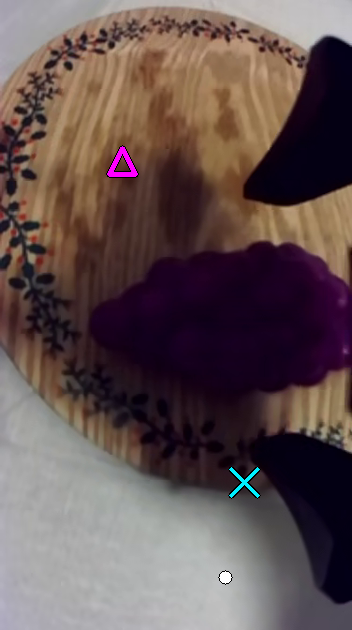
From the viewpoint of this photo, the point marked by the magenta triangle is 16.4 centimetres away.
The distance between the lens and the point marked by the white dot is 15.1 centimetres.
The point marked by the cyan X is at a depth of 15.3 centimetres.
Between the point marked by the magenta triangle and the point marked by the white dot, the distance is 21.8 centimetres.
